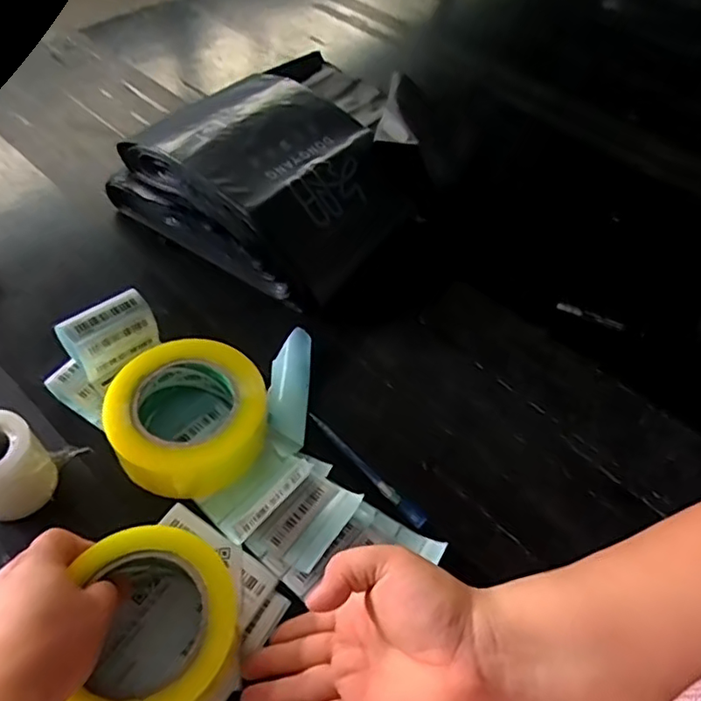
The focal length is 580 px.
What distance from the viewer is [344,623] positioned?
0.359 m

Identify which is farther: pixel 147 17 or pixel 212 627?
pixel 147 17

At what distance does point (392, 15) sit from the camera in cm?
112.0

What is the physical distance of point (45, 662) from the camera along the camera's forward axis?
0.282m

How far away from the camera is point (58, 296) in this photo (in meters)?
0.582

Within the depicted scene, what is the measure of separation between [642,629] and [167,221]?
1.861 feet

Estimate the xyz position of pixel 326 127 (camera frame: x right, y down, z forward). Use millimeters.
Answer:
(-27, -251, 654)

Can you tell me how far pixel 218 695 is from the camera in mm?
380

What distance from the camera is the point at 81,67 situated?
87.8cm

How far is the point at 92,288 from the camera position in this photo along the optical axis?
1.929 ft

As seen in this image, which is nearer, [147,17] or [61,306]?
[61,306]

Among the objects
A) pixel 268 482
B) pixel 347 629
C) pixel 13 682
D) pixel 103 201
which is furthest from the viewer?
pixel 103 201

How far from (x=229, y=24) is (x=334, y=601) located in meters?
1.003

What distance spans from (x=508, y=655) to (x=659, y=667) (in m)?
0.068

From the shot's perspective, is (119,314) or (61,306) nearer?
(119,314)

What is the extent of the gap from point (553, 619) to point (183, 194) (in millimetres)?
504

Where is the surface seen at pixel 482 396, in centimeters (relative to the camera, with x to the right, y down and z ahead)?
(12.5, 4.3, 55.0)

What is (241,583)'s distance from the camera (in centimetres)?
42.1

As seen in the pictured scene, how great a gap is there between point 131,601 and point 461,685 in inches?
9.15

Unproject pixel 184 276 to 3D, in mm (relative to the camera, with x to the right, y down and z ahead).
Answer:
(-173, -77, 605)

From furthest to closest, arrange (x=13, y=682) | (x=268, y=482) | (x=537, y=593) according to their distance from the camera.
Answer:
(x=268, y=482) → (x=537, y=593) → (x=13, y=682)

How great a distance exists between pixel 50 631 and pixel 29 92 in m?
0.792

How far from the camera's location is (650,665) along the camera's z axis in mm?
272
